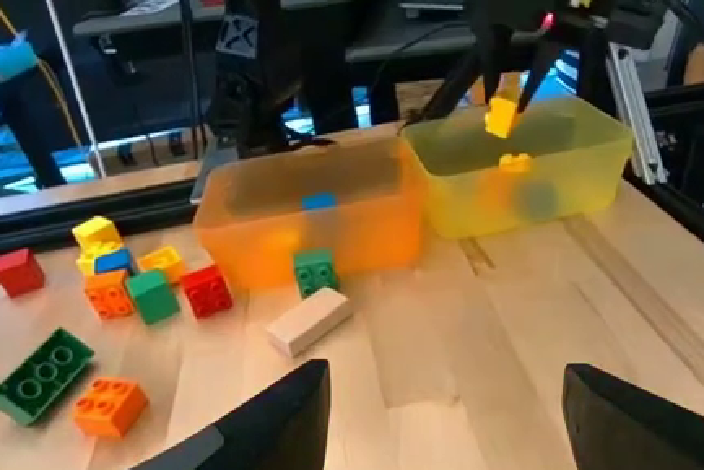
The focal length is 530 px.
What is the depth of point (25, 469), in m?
0.328
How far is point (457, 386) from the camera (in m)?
0.337
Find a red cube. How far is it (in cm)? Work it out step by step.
Location: (17, 270)
Edge pixels: (11, 253), (25, 291)
Span in the image = √((25 - 11)² + (291 - 253)²) = 40 px
True span ≈ 3.8 cm
Depth = focal length · true span / span in the image = 530 · 3.8 / 40 = 50.4 cm
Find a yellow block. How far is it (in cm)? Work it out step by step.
Location: (96, 231)
Edge pixels: (78, 244), (115, 226)
Span in the image = √((115 - 78)² + (244 - 226)²) = 41 px
True span ≈ 3.8 cm
Depth = focal length · true span / span in the image = 530 · 3.8 / 41 = 49.1 cm
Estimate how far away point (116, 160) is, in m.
2.967
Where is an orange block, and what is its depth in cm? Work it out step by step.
Location: (111, 404)
Edge pixels: (89, 433), (129, 381)
Span in the image = √((129 - 89)² + (433 - 381)²) = 66 px
True span ≈ 4.1 cm
Depth = focal length · true span / span in the image = 530 · 4.1 / 66 = 32.9 cm
